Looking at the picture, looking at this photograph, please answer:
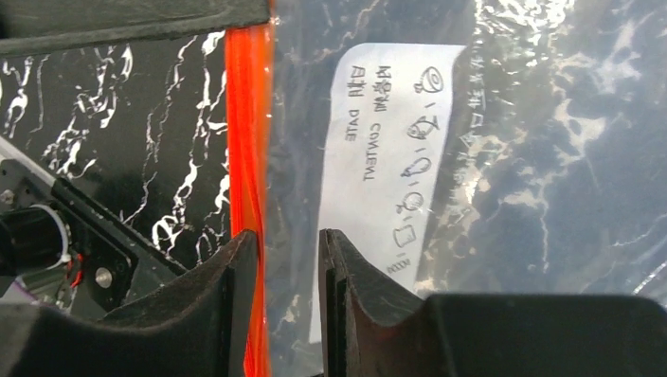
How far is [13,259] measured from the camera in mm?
328

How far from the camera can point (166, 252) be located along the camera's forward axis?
35.7cm

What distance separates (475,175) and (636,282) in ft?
0.350

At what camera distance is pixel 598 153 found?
0.241m

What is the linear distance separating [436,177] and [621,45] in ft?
0.398

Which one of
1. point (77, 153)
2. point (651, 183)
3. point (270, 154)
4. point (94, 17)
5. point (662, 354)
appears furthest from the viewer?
point (77, 153)

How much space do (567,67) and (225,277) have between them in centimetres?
23.2

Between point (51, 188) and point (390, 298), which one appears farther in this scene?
point (51, 188)

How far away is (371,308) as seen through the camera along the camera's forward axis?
76mm

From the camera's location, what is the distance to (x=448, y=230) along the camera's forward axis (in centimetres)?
27.4

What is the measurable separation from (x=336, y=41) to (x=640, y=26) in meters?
0.171

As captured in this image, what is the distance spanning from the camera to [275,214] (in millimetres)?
314

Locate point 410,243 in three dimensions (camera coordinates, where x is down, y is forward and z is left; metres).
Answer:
(0.038, 0.284, -0.052)

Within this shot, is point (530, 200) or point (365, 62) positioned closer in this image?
point (530, 200)

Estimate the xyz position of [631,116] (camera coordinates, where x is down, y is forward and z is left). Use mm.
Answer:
(-40, 234, -163)

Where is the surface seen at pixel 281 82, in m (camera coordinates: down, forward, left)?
(-0.077, 0.299, 0.038)

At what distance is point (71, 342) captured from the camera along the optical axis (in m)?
0.036

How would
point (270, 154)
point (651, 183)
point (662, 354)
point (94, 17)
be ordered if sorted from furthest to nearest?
point (270, 154) → point (651, 183) → point (94, 17) → point (662, 354)

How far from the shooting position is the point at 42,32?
0.101 m

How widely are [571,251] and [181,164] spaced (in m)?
0.289

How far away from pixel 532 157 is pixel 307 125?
0.484ft

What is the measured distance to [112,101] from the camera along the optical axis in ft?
1.163

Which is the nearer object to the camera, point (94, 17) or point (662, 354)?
point (662, 354)
